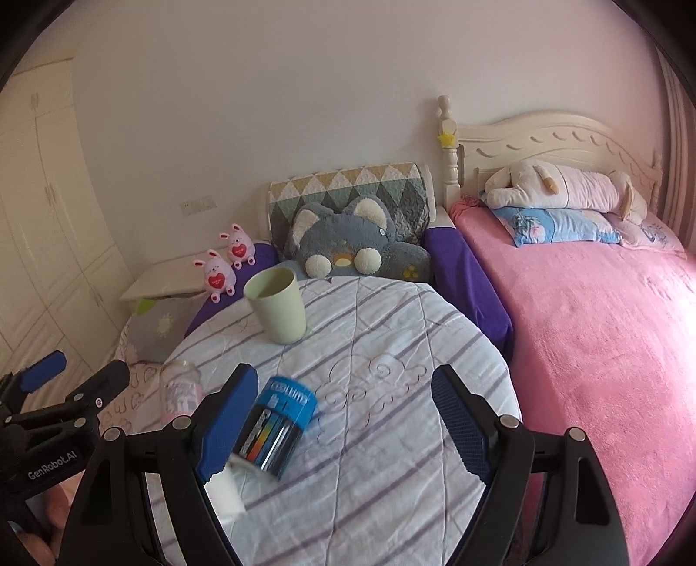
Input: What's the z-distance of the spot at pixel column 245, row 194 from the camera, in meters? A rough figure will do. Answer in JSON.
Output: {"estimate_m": 1.24}
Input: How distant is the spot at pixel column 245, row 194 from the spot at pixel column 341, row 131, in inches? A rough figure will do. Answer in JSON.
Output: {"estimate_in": 23}
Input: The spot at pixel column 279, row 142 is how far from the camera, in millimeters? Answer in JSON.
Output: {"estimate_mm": 1070}
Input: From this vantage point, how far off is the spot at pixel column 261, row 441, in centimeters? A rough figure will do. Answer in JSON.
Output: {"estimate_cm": 22}
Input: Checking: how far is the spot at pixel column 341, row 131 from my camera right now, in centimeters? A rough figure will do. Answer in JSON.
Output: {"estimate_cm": 102}
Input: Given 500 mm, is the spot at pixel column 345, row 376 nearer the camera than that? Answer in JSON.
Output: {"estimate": true}
